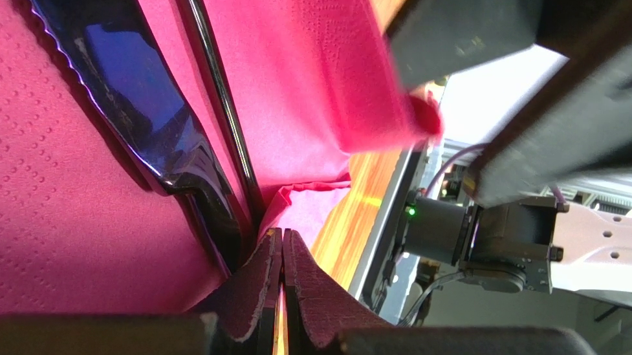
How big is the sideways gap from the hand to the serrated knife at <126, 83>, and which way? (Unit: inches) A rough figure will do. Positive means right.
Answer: -1
